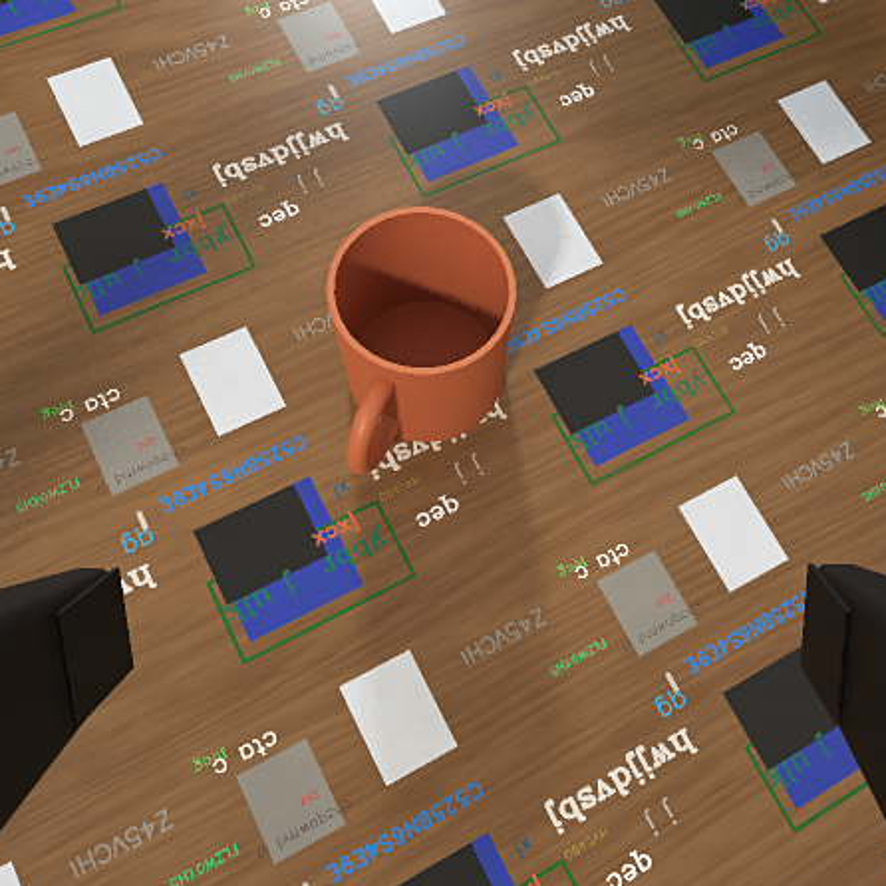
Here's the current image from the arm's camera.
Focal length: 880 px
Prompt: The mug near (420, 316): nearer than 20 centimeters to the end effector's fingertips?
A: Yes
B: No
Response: B

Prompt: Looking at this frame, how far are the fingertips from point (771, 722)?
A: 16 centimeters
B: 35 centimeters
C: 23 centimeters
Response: B

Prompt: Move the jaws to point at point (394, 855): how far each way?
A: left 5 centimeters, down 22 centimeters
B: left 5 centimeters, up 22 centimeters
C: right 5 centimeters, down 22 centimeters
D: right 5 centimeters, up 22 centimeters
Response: A

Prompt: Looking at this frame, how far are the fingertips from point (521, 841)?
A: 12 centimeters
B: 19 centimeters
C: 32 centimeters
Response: C

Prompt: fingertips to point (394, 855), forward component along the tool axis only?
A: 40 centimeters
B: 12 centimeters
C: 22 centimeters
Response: C

